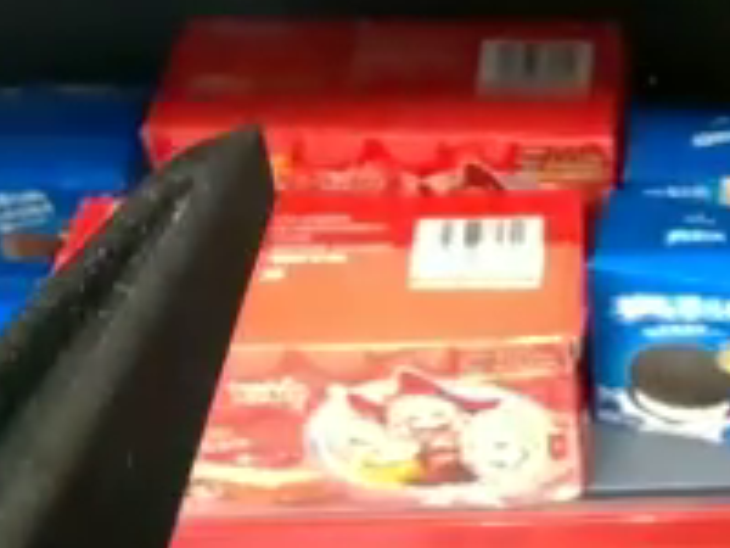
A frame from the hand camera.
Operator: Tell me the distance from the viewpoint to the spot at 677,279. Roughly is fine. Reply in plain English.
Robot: From the viewpoint of this photo, the spot at 677,279 is 53cm away.
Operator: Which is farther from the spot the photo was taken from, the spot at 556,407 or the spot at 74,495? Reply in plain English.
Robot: Comparing how far the spot at 556,407 and the spot at 74,495 are from the camera, the farther is the spot at 556,407.
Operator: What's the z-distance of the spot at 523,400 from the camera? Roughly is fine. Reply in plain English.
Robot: The depth of the spot at 523,400 is 54cm.
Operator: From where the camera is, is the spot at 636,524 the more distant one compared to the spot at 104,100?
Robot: no
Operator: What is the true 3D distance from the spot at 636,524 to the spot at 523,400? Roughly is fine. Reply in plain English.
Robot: The direct distance between the spot at 636,524 and the spot at 523,400 works out to 13cm.
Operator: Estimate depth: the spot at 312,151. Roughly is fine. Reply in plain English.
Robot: The image puts the spot at 312,151 at a depth of 60cm.
